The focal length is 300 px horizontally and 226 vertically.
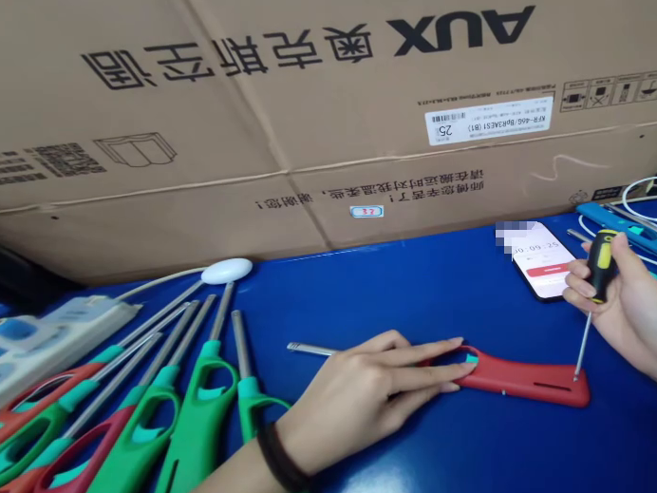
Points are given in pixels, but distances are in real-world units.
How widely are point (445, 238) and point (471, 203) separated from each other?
86 millimetres

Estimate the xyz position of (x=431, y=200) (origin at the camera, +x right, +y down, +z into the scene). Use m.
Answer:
(0.139, -0.081, 0.387)

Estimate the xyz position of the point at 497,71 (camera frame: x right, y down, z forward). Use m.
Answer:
(0.160, -0.227, 0.234)

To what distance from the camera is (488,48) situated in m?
0.221

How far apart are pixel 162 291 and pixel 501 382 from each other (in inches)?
17.61

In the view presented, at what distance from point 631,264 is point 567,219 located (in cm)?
24.5

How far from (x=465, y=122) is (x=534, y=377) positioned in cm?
32.4

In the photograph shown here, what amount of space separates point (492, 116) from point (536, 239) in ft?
0.718

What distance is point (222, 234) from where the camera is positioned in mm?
469

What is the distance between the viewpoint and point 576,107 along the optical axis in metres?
0.245

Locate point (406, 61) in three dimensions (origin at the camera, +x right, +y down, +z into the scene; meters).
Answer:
(0.067, -0.225, 0.245)

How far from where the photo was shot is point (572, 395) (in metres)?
0.206

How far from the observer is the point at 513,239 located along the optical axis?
1.182ft

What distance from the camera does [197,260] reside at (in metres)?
0.517

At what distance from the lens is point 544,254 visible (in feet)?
1.059

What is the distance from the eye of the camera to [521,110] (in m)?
0.260

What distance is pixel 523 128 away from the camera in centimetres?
27.5
